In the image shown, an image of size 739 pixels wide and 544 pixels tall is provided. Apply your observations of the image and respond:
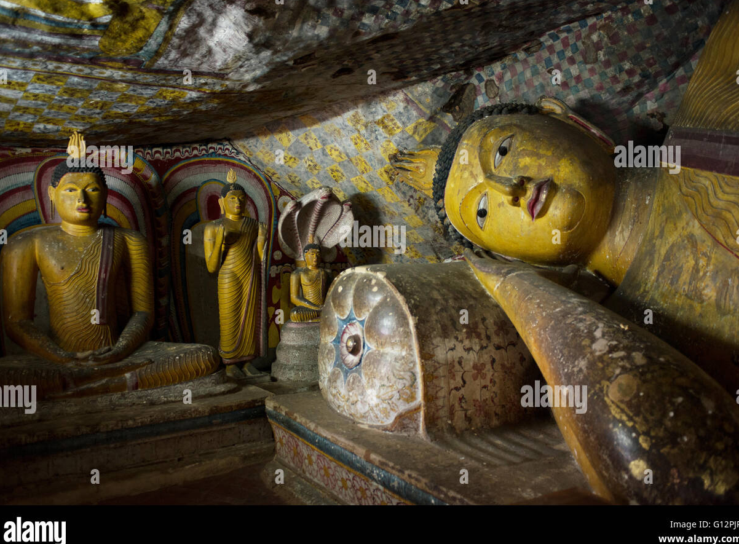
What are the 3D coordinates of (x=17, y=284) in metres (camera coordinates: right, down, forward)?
(-2.20, 0.08, 3.88)

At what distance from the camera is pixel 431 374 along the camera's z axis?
243 cm

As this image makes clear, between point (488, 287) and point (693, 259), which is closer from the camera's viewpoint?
point (693, 259)

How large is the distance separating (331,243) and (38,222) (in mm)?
2217

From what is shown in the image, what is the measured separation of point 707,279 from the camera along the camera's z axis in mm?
2127

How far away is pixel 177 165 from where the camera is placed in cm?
512

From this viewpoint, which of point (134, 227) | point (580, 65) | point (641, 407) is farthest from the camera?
point (134, 227)

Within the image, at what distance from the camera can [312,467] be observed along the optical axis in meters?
2.97

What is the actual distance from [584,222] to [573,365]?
861 millimetres

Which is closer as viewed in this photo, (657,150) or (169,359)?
(657,150)

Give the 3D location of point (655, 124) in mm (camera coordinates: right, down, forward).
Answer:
(1514, -782, 3260)

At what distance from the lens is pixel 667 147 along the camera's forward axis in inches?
92.3

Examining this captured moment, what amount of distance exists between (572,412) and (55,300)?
11.1 feet

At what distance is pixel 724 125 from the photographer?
212 cm

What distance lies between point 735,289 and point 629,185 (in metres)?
0.71

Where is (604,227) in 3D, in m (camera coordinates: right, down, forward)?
(1.00, -0.19, 2.61)

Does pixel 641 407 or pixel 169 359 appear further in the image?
pixel 169 359

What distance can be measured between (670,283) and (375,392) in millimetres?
1214

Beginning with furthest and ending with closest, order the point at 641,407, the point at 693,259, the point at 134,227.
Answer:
the point at 134,227
the point at 693,259
the point at 641,407

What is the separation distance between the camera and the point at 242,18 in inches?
102

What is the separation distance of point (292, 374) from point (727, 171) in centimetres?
318

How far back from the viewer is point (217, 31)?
8.83ft
